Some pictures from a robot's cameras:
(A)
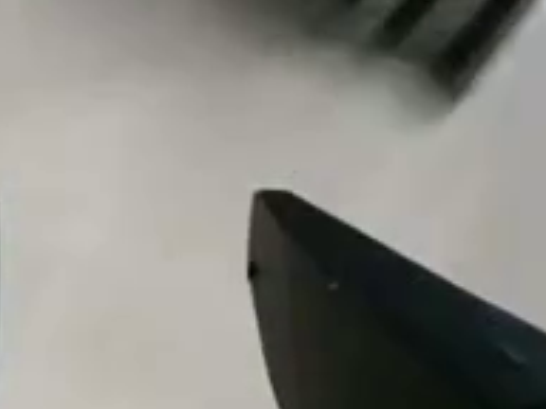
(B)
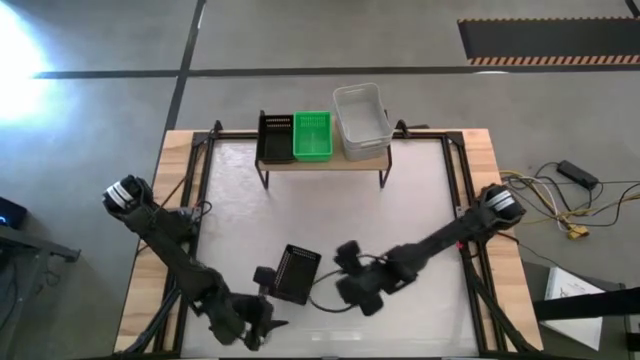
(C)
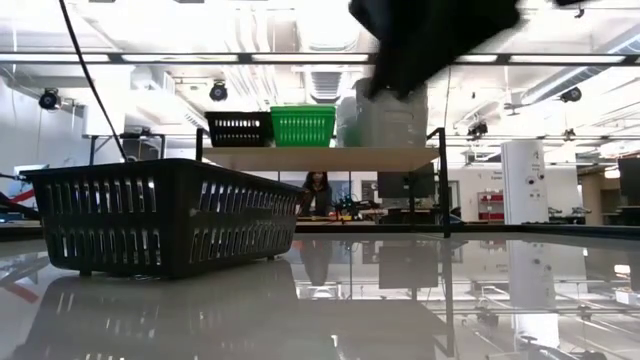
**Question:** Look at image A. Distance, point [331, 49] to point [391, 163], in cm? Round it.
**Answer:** I get 4 cm.

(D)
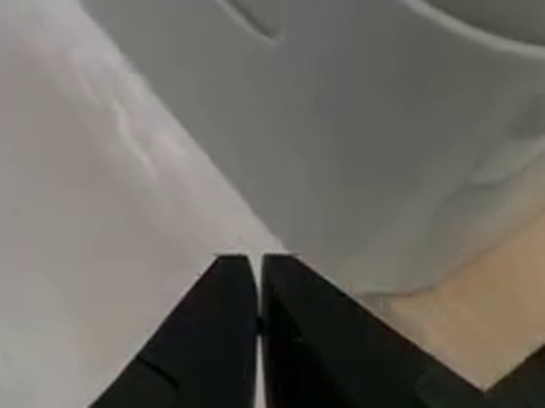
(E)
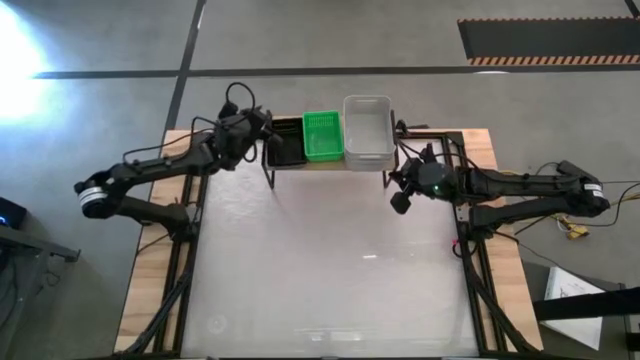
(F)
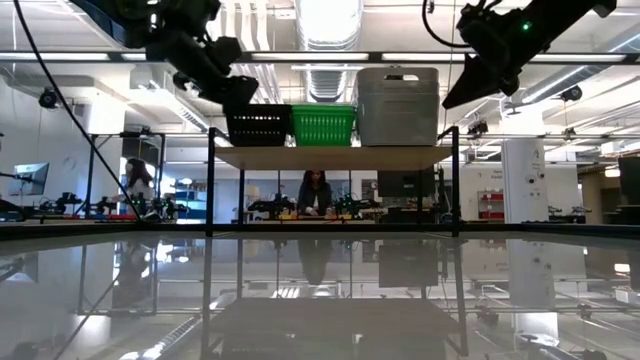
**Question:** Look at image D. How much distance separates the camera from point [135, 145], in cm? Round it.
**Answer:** It's roughly 36 cm from the lens.

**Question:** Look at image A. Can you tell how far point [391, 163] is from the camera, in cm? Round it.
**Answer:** Estimated at 27 cm.

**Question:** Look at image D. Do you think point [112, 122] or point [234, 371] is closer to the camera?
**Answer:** Going with point [234, 371].

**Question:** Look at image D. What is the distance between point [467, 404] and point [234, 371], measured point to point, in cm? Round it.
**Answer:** About 2 cm.

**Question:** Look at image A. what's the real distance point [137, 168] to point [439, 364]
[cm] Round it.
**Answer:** I'd say 16 cm.

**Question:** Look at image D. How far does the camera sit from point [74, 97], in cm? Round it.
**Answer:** The camera is 37 cm from point [74, 97].

